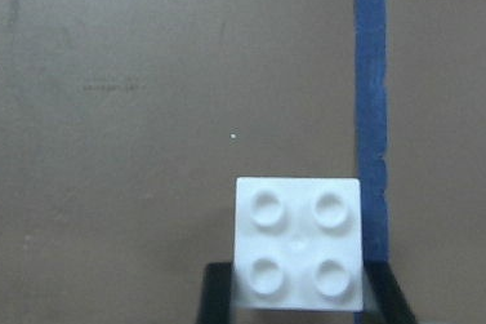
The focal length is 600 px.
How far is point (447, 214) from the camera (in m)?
0.177
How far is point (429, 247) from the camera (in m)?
0.175
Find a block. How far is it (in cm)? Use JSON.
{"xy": [297, 249], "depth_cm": 15.1}
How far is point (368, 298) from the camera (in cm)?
14.8
